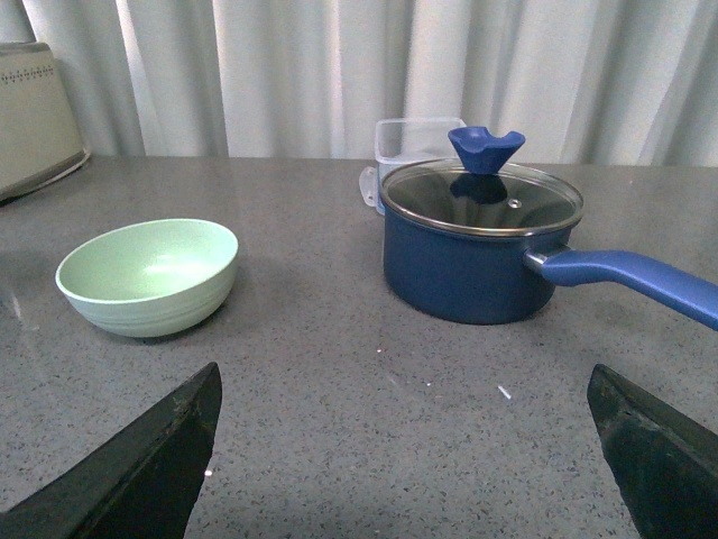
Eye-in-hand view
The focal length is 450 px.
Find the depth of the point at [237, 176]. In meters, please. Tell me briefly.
Around 0.689 metres.
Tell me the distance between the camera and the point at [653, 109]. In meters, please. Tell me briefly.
0.697 metres, roughly.
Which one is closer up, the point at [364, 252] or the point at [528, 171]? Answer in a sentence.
The point at [528, 171] is in front.
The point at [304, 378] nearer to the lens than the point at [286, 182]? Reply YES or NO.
YES
